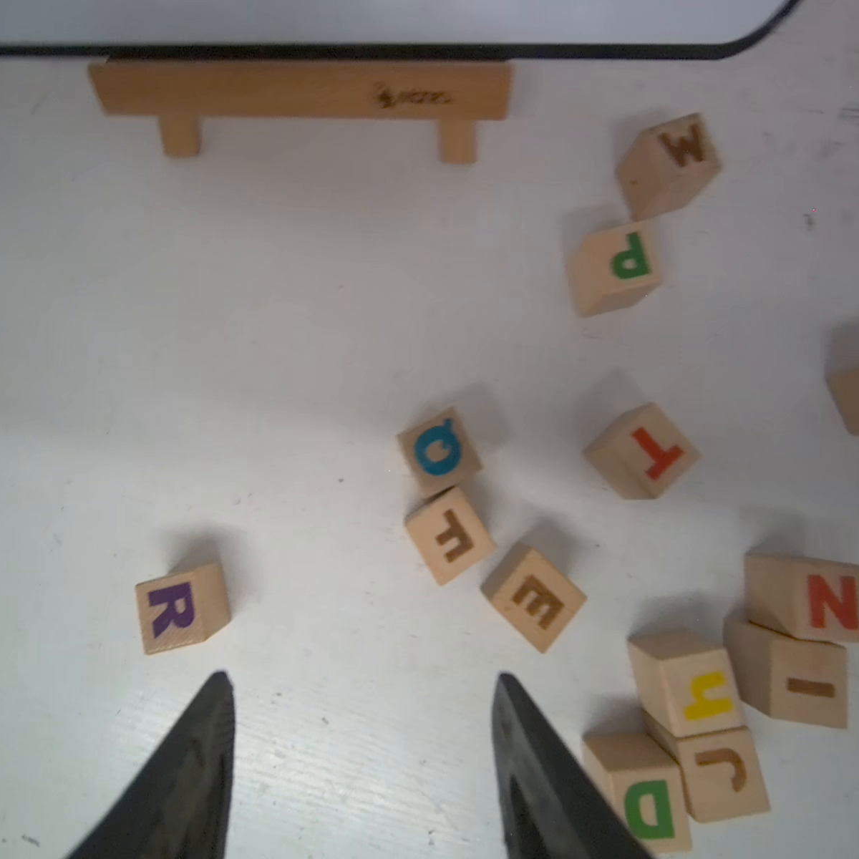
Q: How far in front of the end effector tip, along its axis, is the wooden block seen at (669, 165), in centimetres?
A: Approximately 19.2 centimetres
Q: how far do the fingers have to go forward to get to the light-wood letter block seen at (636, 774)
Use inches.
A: Approximately 2.1 inches
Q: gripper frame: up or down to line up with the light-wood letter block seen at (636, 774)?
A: Down
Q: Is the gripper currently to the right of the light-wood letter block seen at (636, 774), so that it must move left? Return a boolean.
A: False
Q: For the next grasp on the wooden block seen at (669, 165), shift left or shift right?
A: Right
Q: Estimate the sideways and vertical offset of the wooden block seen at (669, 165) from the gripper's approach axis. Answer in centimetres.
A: 14.1 centimetres right, then 8.9 centimetres up
